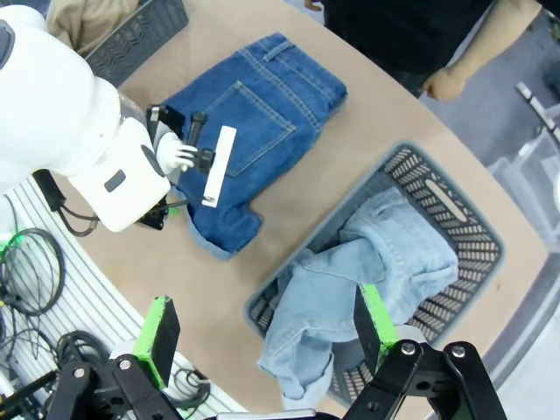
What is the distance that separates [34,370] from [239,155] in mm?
848

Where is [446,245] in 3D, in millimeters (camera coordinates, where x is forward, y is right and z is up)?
(354, 204, -33)

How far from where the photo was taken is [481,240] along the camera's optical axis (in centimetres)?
39.6

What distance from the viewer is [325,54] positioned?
1.668 ft

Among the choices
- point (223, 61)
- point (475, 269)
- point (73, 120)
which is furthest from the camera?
point (223, 61)

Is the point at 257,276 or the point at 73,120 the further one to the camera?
the point at 257,276

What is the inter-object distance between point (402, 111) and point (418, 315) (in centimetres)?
33.7

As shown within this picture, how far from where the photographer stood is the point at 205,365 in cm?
48.4

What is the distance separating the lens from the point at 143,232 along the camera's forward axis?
0.501 meters

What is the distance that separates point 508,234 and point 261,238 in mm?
450

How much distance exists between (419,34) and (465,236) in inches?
14.71

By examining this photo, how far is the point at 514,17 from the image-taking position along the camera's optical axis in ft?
1.151

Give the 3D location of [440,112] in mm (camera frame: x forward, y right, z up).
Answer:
(1360, 783, 516)

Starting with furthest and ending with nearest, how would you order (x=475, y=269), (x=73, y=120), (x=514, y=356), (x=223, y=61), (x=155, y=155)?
(x=514, y=356) > (x=223, y=61) > (x=475, y=269) > (x=155, y=155) > (x=73, y=120)

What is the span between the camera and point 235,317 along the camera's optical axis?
488 millimetres

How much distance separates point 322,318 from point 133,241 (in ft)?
1.134

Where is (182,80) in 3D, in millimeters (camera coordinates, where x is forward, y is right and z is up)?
(513, -173, 246)

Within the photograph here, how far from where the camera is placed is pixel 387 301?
0.333 metres

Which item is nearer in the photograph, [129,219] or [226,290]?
[129,219]

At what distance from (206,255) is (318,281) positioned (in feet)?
0.699

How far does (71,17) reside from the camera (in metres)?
0.374

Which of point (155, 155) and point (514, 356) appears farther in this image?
point (514, 356)

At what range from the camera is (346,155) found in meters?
0.497
